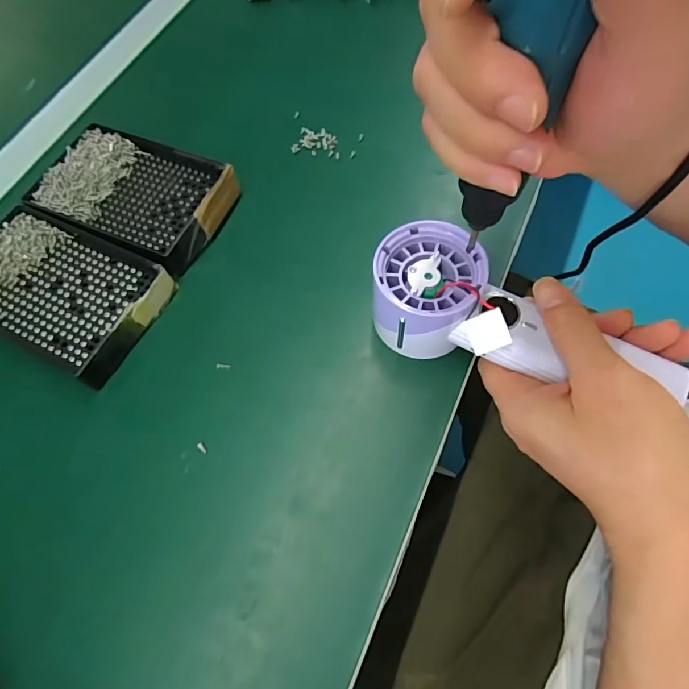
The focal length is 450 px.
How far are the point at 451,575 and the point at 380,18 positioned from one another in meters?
0.513

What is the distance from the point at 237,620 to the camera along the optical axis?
23.6 cm

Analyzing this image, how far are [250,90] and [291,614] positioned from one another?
1.318 feet

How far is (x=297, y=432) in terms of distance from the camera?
0.279m

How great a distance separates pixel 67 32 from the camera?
1.318 meters

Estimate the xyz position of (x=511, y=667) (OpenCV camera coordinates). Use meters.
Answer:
(0.121, 0.234, 0.329)

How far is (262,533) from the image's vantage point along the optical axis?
0.253 metres

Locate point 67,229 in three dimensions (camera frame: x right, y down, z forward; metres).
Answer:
(-0.199, -0.082, 0.326)

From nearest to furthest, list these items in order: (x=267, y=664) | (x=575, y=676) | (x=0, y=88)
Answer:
(x=267, y=664)
(x=575, y=676)
(x=0, y=88)

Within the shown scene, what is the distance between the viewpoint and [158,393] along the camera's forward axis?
28.6cm

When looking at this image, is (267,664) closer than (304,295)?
Yes

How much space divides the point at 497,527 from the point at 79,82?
1.747ft

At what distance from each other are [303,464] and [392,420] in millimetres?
60

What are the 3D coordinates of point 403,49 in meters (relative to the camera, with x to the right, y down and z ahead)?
(0.055, -0.277, 0.426)

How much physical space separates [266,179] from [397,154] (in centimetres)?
10.7

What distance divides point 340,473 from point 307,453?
0.024m

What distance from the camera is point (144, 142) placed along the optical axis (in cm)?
35.9

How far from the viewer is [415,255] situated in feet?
0.873

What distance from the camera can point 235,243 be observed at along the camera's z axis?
1.140ft

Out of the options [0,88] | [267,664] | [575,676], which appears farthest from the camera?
[0,88]

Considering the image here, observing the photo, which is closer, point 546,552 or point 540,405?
point 540,405

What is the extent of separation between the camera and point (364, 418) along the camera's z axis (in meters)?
0.281

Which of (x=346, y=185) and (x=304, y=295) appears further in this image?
(x=346, y=185)
